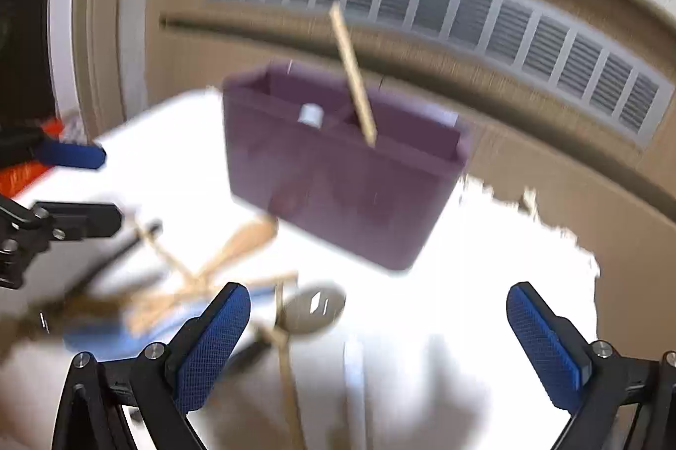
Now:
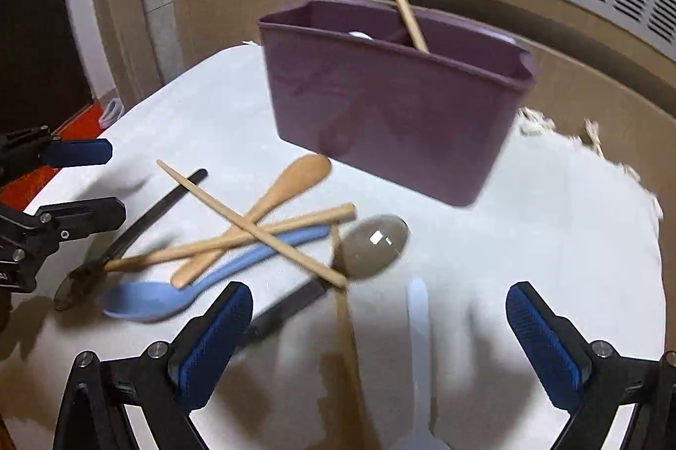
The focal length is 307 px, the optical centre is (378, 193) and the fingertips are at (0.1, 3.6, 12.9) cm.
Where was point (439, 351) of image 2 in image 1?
[375, 404]
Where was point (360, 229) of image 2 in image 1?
[301, 295]
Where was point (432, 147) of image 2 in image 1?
[371, 219]
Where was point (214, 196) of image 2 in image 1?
[167, 250]
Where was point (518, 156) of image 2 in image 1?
[456, 222]
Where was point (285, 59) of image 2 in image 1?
[242, 125]
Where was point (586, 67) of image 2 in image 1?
[528, 139]
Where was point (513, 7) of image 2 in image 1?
[459, 80]
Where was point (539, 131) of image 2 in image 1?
[478, 199]
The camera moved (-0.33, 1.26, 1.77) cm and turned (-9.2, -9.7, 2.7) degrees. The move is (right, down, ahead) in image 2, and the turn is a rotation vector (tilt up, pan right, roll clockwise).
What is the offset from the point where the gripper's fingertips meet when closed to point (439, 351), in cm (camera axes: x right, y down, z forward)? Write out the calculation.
Match in image 1: (375, 404)
Lens distortion: too large to triangulate
Depth ≈ 14.4 cm
Right of the camera ≈ 3.2 cm
Down from the camera ≈ 8.3 cm
From the fingertips = (right, down, depth) - fingertips = (3.2, 8.3, 14.4) - (0.1, 3.6, 12.9) = (3.1, 4.7, 1.5) cm
Would the fingertips close on that exact spot? no
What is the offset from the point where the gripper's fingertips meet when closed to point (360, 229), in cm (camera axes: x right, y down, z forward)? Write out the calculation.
Match in image 1: (301, 295)
Lens distortion: too large to triangulate
Depth ≈ 17.9 cm
Right of the camera = (x - centre x) × depth / focal length = (360 - 378) × 17.9 / 307 = -1.0 cm
Down from the camera = (y - centre y) × depth / focal length = (229 - 193) × 17.9 / 307 = 2.1 cm
From the fingertips = (right, down, depth) - fingertips = (-1.0, 2.1, 17.9) - (0.1, 3.6, 12.9) = (-1.1, -1.5, 5.0) cm
Would the fingertips close on that exact spot? no
